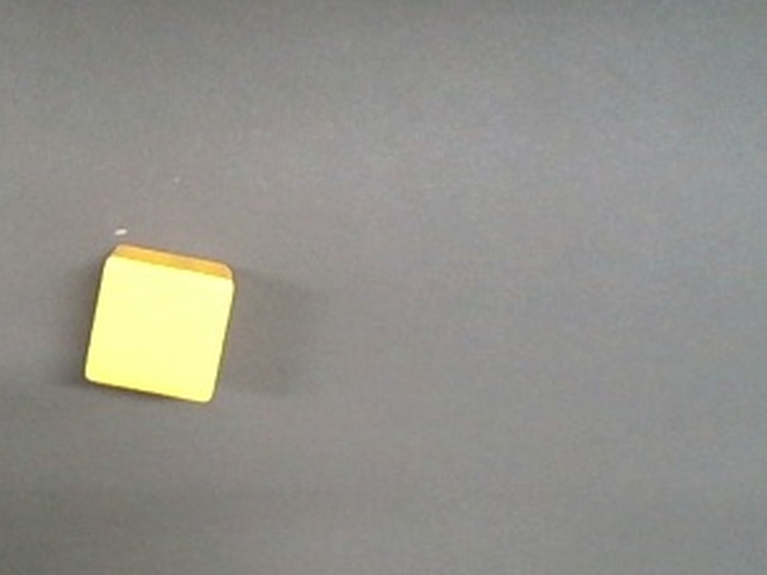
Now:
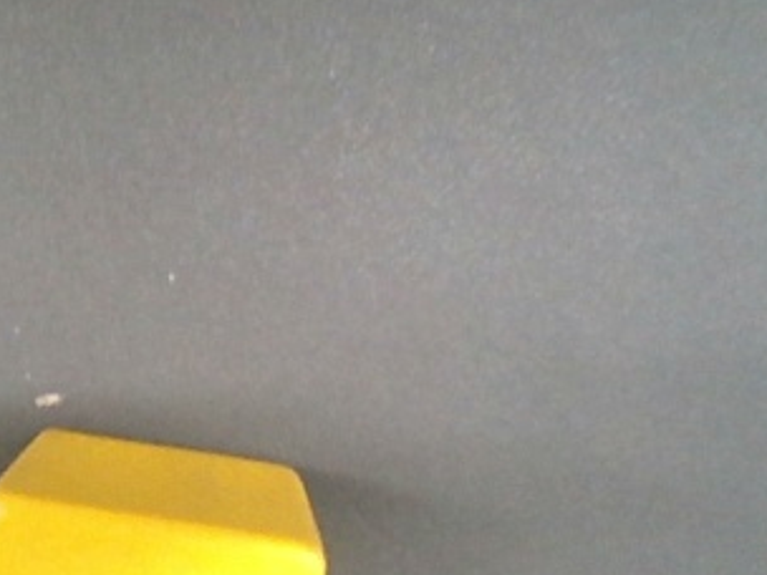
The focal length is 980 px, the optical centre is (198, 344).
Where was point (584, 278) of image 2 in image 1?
[351, 186]
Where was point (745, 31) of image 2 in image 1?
[425, 79]
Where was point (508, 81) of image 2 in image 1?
[320, 98]
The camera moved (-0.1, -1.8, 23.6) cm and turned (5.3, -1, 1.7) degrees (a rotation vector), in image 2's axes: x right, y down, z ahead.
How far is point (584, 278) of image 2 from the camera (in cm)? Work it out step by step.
Match in image 1: (351, 186)
Lens distortion: small
With the camera's turn undone = (351, 186) rotated by (-5.3, 1, -1.7) degrees = (363, 273)
Parallax in x = 363 - 584 = -221 px
Pixels from centre = 363 - 198 = 165 px
Depth = (focal length * move right - pixels from centre * move ahead) / parallax = (980 * (-0.1) - 165 * 23.6) / (-221) = (-98 - 3894) / (-221) = -3992 / (-221) = 18.1 cm
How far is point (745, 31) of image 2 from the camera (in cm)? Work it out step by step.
Match in image 1: (425, 79)
Lens distortion: small
With the camera's turn undone = (425, 79) rotated by (-5.3, 1, -1.7) degrees = (432, 167)
Parallax in x = 432 - 745 = -313 px
Pixels from centre = 432 - 198 = 234 px
Depth = (focal length * move right - pixels from centre * move ahead) / parallax = (980 * (-0.1) - 234 * 23.6) / (-313) = (-98 - 5522.4) / (-313) = -5620.4 / (-313) = 18.0 cm
